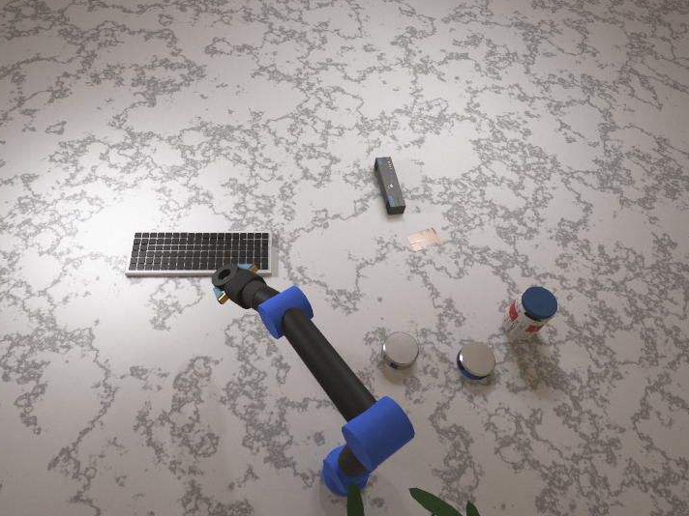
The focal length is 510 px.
the box at pixel (x=389, y=186) z distance from camera ... 1.45 meters.
depth to the card at pixel (x=424, y=239) ... 1.41 meters.
the jar at pixel (x=529, y=312) compared to the spot at (x=477, y=280), nearer ... The jar at pixel (x=529, y=312).
distance camera to the can at pixel (x=475, y=360) ... 1.19 meters.
camera range to the spot at (x=222, y=233) ... 1.32 meters.
estimated 3D distance, the can at pixel (x=475, y=360) to the jar at pixel (x=529, y=312) ... 0.17 meters.
farther object (the spot at (x=189, y=387) | the spot at (x=584, y=92)) ... The spot at (x=584, y=92).
